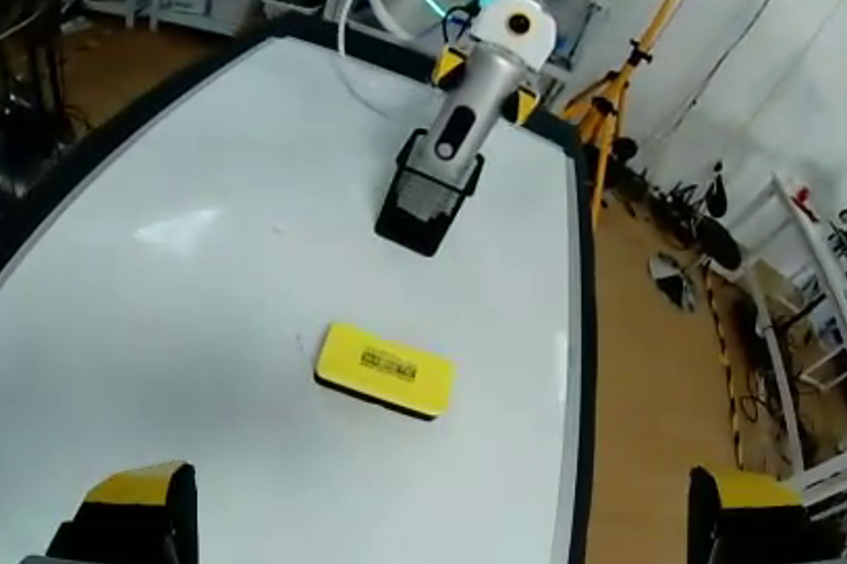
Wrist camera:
The longest side of the yellow eraser is approximately 10.6 centimetres.
